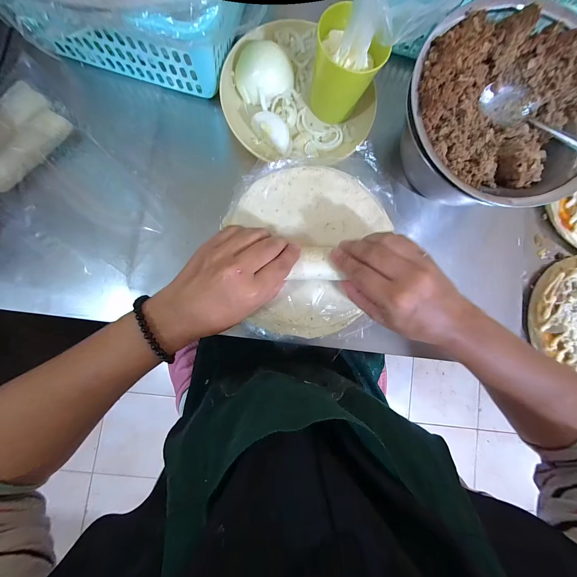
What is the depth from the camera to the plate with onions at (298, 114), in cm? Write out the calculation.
Edges: (218, 90), (376, 90)
Actual span across the view ≈ 19.7 cm
Span in the image = 376 − 218 = 158 px
Focal length ≈ 250 px
Depth = focal length × actual span / span in the image = 250 × 19.7 / 158 = 31.2 cm
